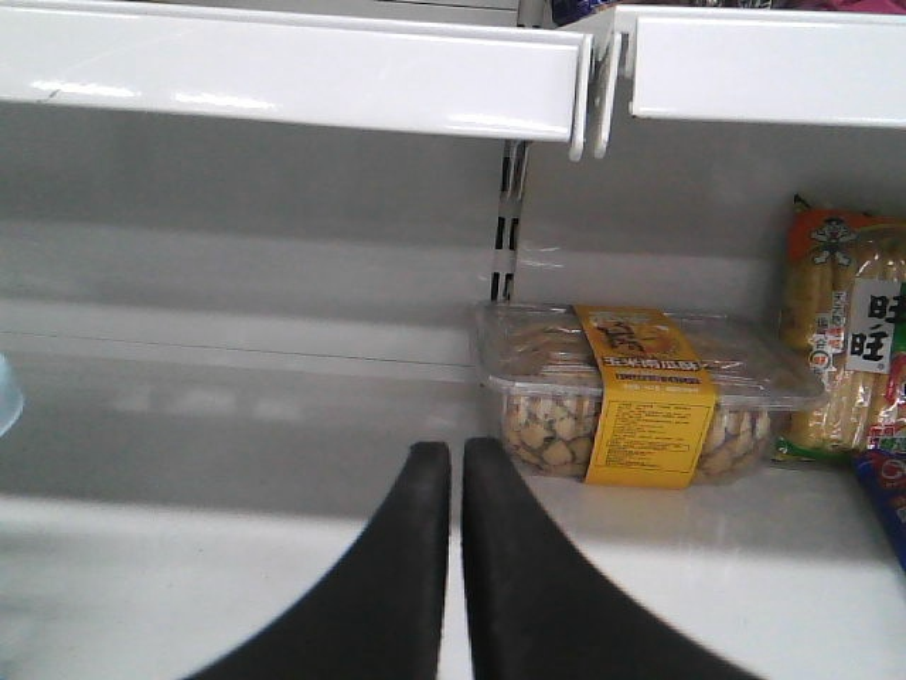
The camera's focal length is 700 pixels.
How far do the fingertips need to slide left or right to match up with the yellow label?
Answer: 137 mm to the right
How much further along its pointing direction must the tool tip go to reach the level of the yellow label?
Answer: 304 mm
